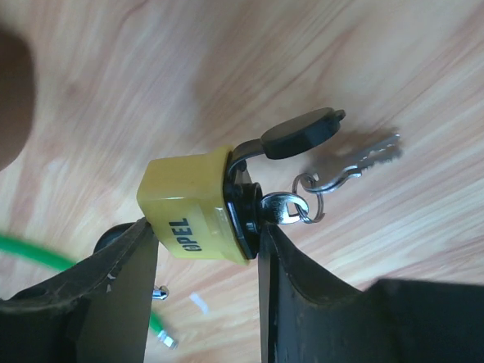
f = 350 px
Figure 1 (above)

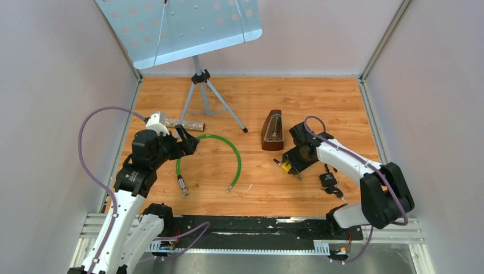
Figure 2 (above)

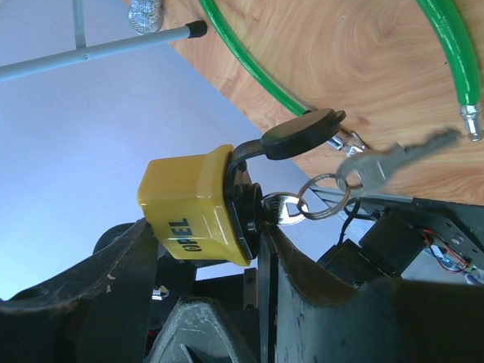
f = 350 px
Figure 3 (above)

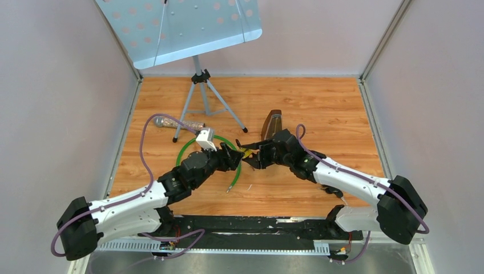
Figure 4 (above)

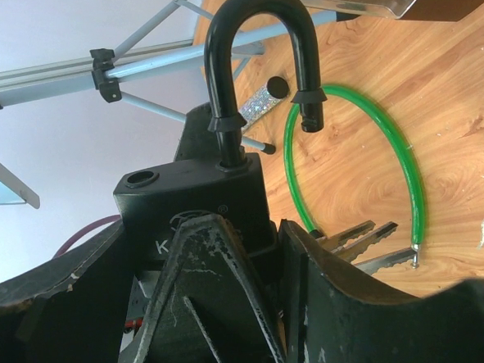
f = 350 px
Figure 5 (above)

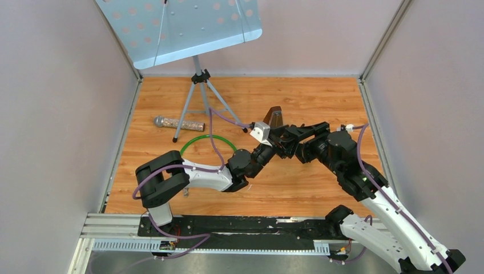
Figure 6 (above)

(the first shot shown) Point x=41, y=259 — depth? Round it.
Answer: 0.27 m
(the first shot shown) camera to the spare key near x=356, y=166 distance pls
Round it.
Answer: 0.15 m
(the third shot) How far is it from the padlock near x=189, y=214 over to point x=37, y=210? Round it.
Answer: 0.68 m
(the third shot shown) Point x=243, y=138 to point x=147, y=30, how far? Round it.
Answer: 0.30 m
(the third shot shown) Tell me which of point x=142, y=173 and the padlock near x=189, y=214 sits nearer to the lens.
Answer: the padlock near x=189, y=214
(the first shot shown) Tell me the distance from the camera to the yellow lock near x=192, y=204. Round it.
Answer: 0.12 m
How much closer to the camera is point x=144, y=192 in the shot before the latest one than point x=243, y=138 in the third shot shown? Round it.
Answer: 0.62 m
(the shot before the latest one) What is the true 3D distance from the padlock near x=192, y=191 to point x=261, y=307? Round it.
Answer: 0.04 m
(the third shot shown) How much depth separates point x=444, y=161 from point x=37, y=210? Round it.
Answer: 0.37 m
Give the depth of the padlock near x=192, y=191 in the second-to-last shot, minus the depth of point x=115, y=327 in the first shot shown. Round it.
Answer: 0.03 m
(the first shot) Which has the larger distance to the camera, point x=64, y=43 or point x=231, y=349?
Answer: point x=231, y=349
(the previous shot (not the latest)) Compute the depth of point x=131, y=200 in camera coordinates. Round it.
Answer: 0.12 m
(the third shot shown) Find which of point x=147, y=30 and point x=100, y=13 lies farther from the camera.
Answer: point x=100, y=13
